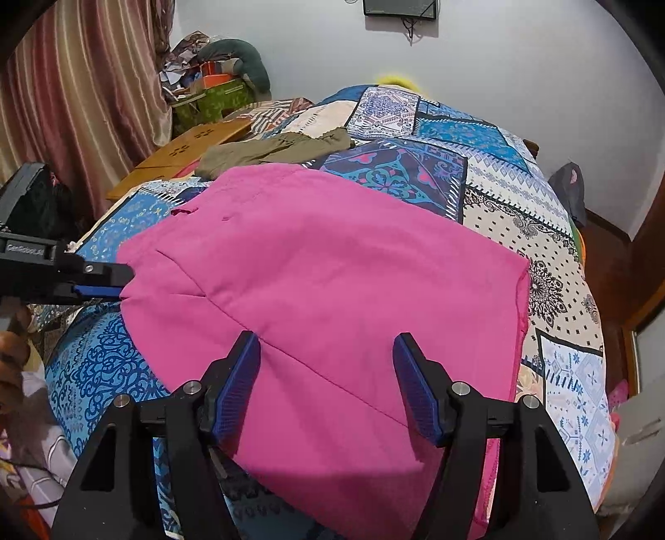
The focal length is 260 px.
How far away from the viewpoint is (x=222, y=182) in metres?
0.23

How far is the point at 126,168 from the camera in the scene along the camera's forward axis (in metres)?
1.18

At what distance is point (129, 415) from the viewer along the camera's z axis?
0.05 meters

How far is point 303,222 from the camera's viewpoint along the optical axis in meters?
0.17

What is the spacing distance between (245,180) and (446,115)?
0.64 metres

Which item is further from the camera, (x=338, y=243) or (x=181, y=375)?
(x=338, y=243)

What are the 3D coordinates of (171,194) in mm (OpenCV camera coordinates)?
(-246, -130, 345)

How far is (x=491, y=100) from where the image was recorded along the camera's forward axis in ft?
3.21

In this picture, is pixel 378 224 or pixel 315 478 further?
pixel 378 224

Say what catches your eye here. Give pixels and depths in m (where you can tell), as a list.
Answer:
- wooden board [183, 158]: 0.647 m
- patterned bedspread [553, 270]

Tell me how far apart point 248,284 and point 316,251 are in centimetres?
4.6

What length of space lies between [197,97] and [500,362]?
6.003ft

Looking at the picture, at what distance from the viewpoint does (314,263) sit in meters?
0.15

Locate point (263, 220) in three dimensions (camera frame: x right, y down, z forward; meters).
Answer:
(-0.042, -0.037, 0.170)

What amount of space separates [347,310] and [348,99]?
2.432 ft

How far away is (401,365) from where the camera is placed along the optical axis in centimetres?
9.8

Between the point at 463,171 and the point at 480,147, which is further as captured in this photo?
the point at 480,147

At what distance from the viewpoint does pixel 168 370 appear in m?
0.10
